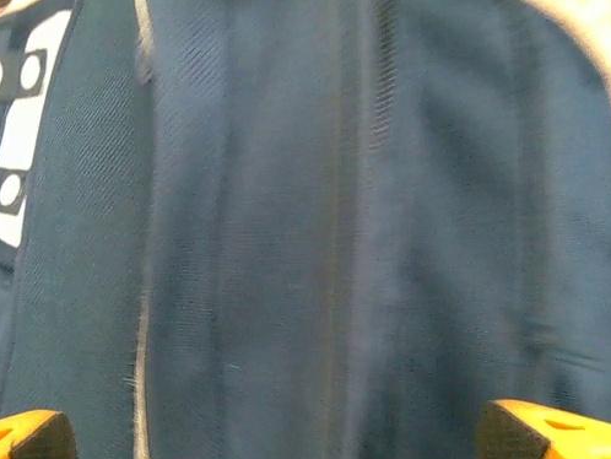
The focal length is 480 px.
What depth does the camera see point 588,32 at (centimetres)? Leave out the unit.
36.7
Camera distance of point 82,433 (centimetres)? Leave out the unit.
16.0
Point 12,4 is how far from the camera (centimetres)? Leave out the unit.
39.9
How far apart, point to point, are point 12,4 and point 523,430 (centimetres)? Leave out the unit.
48.7
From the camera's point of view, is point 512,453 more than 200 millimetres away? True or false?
False.
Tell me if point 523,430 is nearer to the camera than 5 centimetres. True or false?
False.
